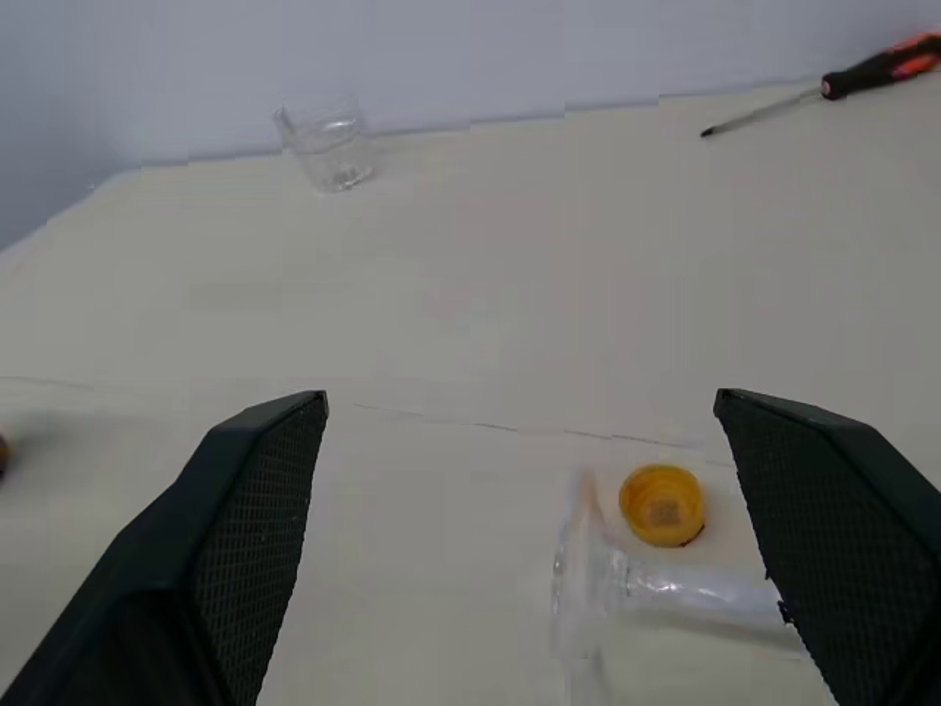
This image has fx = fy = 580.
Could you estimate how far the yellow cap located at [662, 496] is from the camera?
About 9.0 inches.
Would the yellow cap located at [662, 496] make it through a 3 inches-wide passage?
yep
